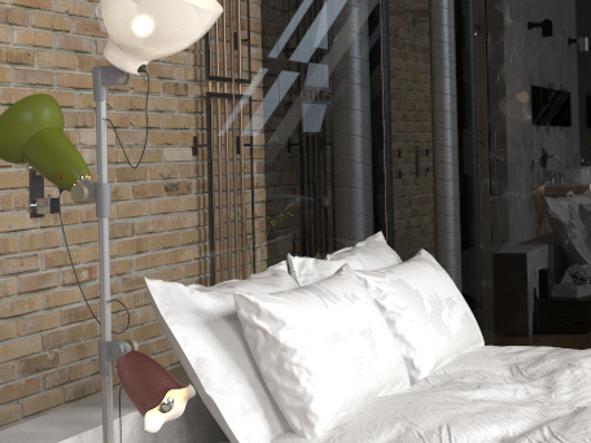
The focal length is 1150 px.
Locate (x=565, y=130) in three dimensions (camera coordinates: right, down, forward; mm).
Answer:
(1362, -457, 5688)

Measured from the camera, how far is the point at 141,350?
339cm

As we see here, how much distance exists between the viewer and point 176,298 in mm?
3063

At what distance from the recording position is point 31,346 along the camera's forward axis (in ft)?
9.67

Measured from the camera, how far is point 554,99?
5703mm

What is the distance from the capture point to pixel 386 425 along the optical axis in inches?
118

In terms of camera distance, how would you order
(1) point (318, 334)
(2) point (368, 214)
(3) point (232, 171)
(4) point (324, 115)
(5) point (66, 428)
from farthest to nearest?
(2) point (368, 214) → (4) point (324, 115) → (3) point (232, 171) → (1) point (318, 334) → (5) point (66, 428)

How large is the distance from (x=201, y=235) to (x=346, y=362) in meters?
0.78

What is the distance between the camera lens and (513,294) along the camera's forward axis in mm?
5862

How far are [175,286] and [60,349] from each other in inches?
12.7

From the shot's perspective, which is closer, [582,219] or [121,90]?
[121,90]

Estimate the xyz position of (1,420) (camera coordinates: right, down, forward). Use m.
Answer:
(-0.68, 0.46, 2.85)

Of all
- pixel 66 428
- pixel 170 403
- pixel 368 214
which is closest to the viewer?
pixel 170 403

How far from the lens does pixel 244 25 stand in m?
3.94

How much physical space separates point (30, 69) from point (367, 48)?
229 centimetres

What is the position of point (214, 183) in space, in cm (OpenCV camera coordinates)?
(-26, -13, 376)

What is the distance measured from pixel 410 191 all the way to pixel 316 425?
10.6ft

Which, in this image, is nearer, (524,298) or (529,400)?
(529,400)

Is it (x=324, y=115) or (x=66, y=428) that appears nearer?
(x=66, y=428)

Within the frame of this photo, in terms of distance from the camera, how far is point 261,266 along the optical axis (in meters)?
4.06

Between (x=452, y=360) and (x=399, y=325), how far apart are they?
0.28 metres

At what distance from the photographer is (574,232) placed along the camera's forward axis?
225 inches

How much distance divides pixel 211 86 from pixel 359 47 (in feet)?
4.29
